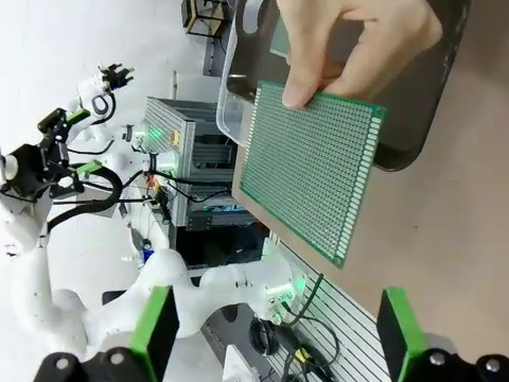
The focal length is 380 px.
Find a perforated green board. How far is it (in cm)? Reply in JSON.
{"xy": [308, 160], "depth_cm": 22.6}
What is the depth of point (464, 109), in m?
0.473
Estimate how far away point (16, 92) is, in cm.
229.4
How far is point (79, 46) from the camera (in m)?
2.448
